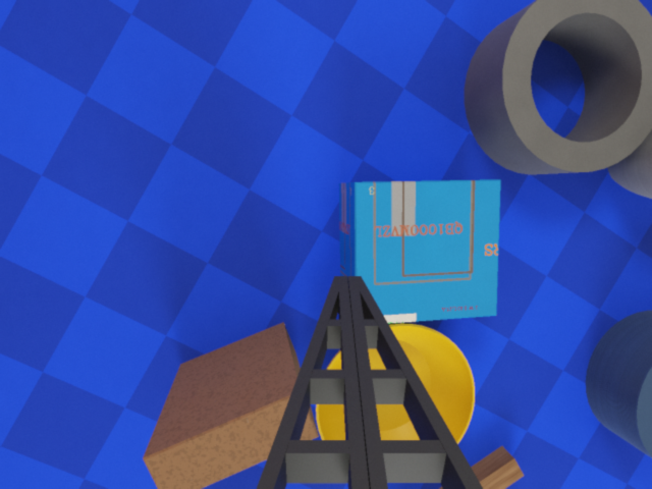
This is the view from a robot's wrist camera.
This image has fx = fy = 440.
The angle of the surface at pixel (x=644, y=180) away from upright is 5°.
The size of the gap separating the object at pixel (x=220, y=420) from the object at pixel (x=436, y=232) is 4.1 centimetres.
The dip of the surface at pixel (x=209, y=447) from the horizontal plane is 0°.
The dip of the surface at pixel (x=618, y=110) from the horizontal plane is 90°.
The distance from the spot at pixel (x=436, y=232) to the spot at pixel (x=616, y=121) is 14.2 centimetres.
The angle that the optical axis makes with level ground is 78°.
